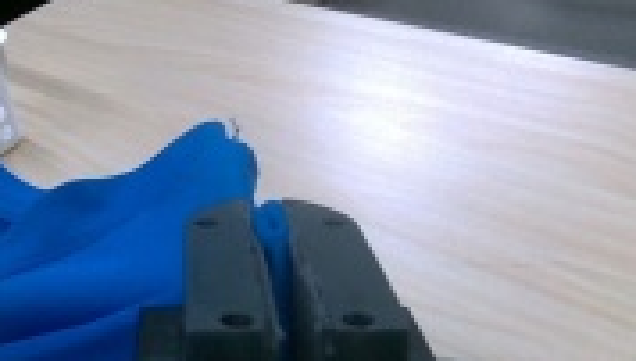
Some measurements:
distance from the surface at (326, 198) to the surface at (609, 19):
154.7cm.
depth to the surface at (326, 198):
41.9cm.
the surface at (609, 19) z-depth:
179.7cm.
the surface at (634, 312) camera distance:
34.0cm.
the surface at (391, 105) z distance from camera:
48.6cm.
